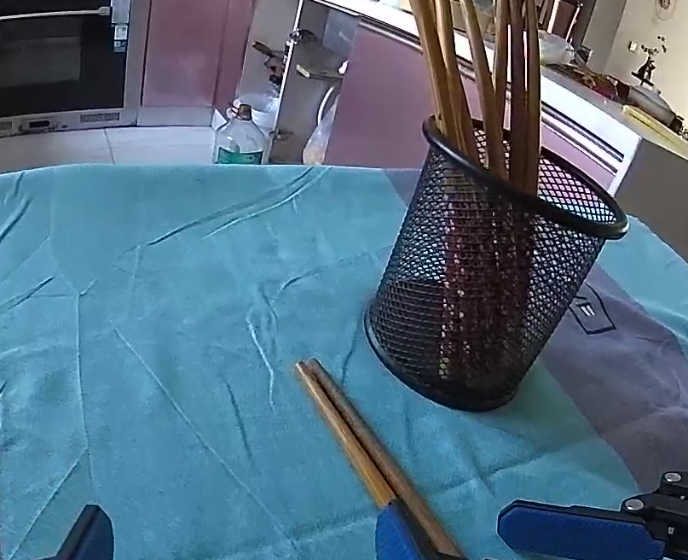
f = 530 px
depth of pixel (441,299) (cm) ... 19.9
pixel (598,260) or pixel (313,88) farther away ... pixel (313,88)
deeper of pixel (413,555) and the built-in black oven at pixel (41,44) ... built-in black oven at pixel (41,44)
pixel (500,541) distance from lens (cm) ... 16.5
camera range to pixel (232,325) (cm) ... 21.5
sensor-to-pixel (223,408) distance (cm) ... 17.9
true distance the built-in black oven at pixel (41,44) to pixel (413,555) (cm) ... 229.5
